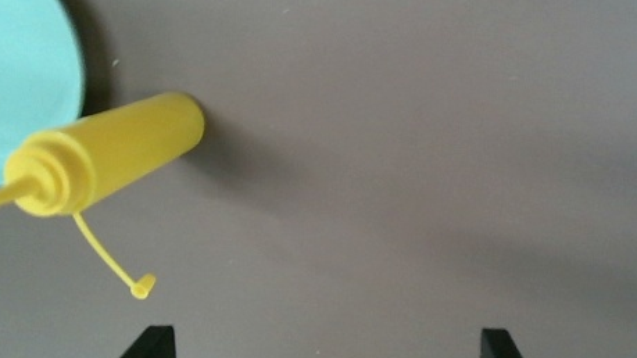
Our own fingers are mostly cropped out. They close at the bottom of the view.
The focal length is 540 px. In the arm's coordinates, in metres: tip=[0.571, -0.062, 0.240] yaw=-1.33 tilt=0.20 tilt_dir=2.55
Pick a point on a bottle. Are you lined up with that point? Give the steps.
Bottle: at (99, 156)
Going straight down, the gripper lands at: (400, 146)
Error right in the image ≈ -0.153 m
Error up in the image ≈ 0.023 m
Image right, in the arm's axes = (cos(yaw), sin(yaw)) = (cos(-1.33), sin(-1.33)) = (0.238, -0.971)
Image up, in the arm's axes = (-sin(yaw), cos(yaw)) = (0.971, 0.238)
Move = error right × image right + error up × image up = -0.153 × (0.238, -0.971) + 0.023 × (0.971, 0.238) = (-0.014, 0.154) m
Target = tip + move = (0.571, -0.062) + (-0.014, 0.154) = (0.557, 0.092) m
Length of the move = √((-0.014)² + 0.154²) = 0.155 m
Lined up (within 0.02 m)? 0.155 ≥ 0.02, so no
